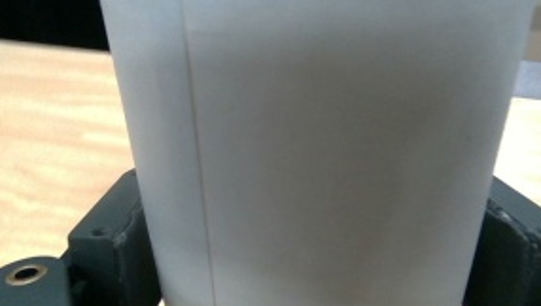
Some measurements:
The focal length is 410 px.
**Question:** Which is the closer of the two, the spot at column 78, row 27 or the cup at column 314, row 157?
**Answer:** The cup at column 314, row 157.

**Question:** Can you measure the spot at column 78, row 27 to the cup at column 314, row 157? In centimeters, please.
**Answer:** 157.2 centimeters.

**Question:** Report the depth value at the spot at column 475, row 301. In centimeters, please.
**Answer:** 8.2 centimeters.

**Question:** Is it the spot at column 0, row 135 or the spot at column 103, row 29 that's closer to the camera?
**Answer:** The spot at column 0, row 135.

